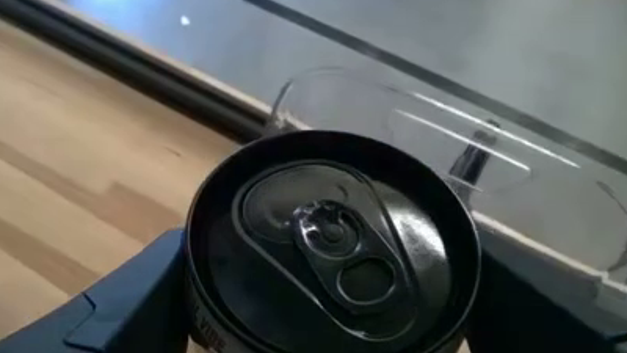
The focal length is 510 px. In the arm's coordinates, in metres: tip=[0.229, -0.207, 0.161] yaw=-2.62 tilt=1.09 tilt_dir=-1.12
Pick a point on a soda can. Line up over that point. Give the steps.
Soda can: at (331, 256)
Going straight down, the gripper lands at: (328, 249)
Offset right in the image ≈ -0.005 m
Offset up in the image ≈ -0.015 m
Image right, in the arm's axes = (cos(yaw), sin(yaw)) = (cos(-2.62), sin(-2.62)) = (-0.867, -0.498)
Image up, in the arm's axes = (-sin(yaw), cos(yaw)) = (0.498, -0.867)
Move = offset right · image right + offset up · image up = -0.005 · (-0.867, -0.498) + (-0.015) · (0.498, -0.867) = (-0.003, 0.015) m
Target = tip + move = (0.229, -0.207) + (-0.003, 0.015) = (0.226, -0.192) m
Distance to move = √((-0.003)² + 0.015²) = 0.015 m
Already lined up (within 0.02 m)? 0.015 < 0.02, so yes
